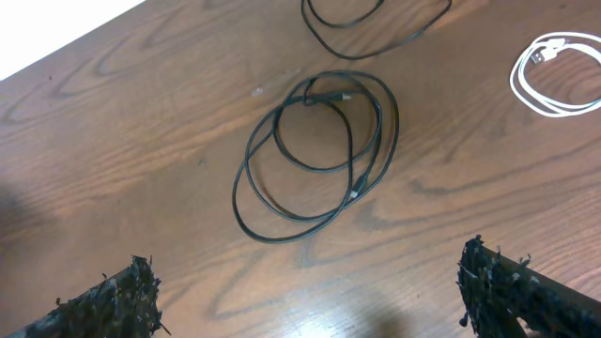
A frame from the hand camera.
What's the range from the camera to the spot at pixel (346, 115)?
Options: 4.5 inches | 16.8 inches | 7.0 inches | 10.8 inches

16.8 inches

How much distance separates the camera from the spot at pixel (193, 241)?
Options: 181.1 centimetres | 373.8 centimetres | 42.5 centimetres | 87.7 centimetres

42.5 centimetres

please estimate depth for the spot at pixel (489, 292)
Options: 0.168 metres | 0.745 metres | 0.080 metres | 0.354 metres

0.080 metres

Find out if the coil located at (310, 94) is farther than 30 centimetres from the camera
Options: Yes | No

Yes

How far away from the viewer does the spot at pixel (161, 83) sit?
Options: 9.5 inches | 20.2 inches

20.2 inches

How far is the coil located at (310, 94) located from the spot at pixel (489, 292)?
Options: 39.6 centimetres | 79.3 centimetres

39.6 centimetres

